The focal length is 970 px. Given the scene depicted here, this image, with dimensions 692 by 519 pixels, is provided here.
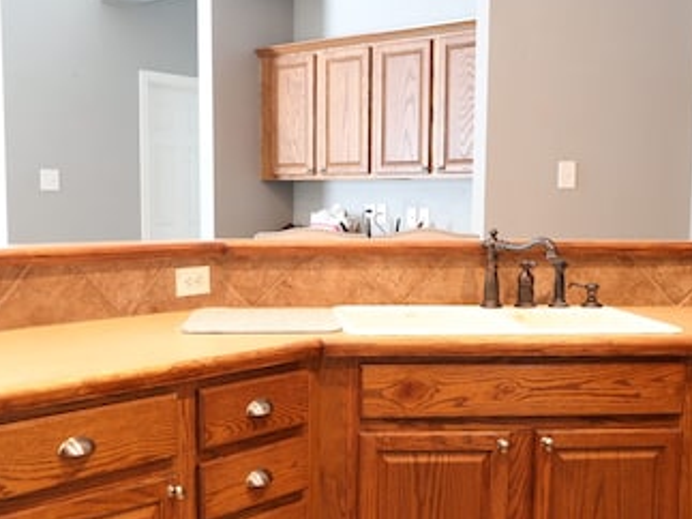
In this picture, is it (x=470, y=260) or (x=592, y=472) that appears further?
(x=470, y=260)

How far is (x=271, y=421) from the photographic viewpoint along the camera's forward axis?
6.40ft

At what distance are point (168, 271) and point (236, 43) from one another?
332 centimetres

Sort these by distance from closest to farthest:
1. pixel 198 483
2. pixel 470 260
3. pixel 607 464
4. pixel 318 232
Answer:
pixel 198 483 < pixel 607 464 < pixel 470 260 < pixel 318 232

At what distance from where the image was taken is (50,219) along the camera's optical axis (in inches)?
227

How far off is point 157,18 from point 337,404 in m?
4.77

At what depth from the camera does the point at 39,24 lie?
5.63 metres

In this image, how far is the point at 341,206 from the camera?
578cm

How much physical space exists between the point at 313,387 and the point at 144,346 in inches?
14.8

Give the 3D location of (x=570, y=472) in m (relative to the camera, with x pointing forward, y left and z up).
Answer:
(2.12, -0.50, -0.47)

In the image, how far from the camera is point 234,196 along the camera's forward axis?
18.3ft

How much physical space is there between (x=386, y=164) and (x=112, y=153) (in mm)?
1892

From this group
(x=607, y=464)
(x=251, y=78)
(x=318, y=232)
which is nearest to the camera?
(x=607, y=464)

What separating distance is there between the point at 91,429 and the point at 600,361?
110 cm

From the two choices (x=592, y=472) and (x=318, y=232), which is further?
(x=318, y=232)

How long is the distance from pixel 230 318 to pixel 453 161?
280cm

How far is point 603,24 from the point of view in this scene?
4.05m

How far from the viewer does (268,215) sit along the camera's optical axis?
579 cm

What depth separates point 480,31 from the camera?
4038 mm

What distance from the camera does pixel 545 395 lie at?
210 cm

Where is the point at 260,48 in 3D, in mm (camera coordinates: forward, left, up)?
(5616, 494, 1206)

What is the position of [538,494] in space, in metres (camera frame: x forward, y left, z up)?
(2.11, -0.42, -0.52)
